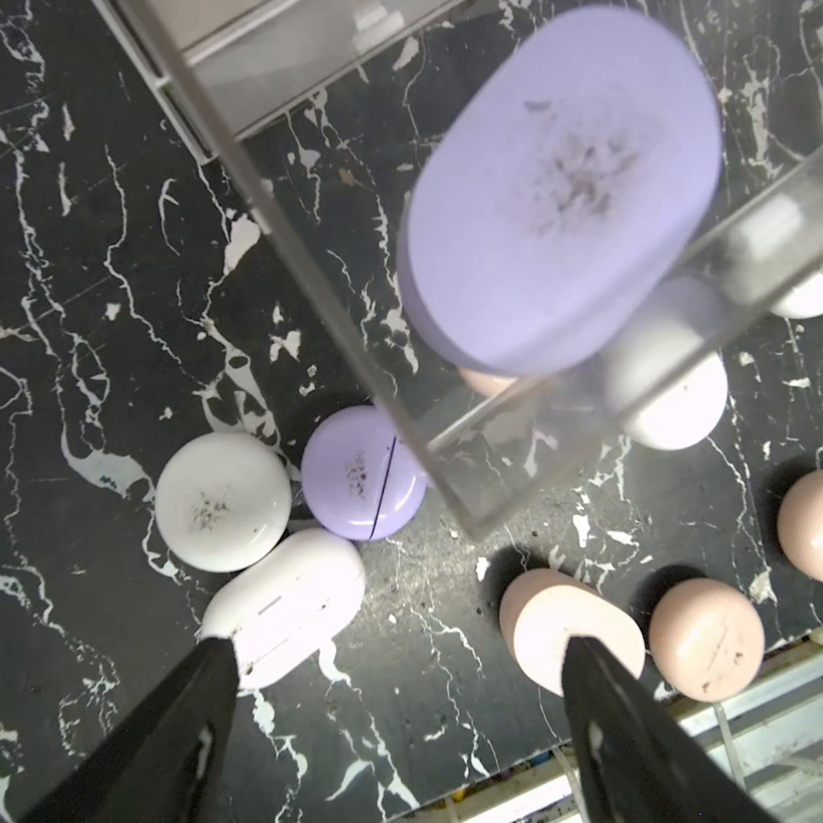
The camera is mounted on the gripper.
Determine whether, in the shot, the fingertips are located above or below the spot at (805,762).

above

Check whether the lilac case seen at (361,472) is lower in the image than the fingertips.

no

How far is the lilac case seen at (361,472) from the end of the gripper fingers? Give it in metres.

0.086 metres

